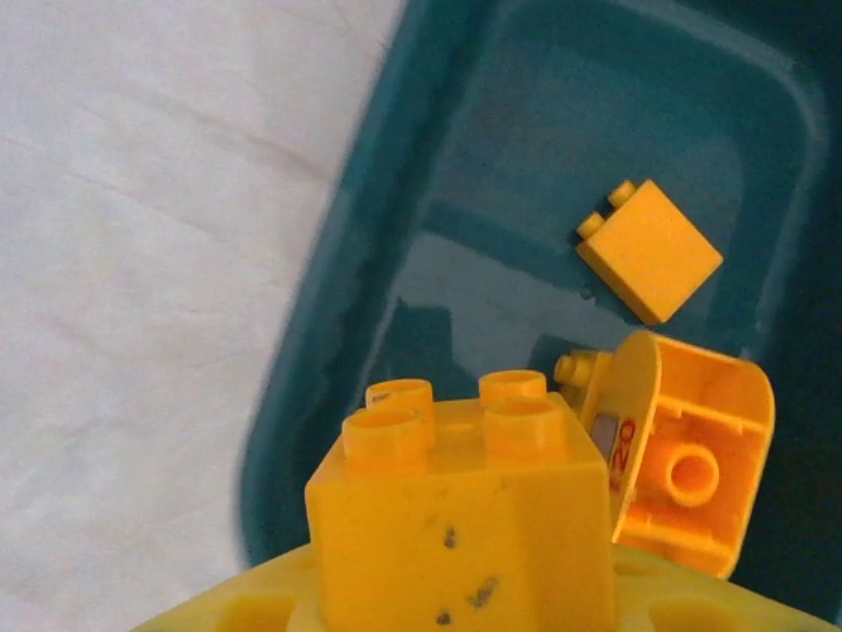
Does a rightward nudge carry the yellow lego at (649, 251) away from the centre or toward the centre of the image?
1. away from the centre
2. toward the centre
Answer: 1.
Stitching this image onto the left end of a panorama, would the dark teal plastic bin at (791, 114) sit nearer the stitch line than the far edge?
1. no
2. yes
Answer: 2.
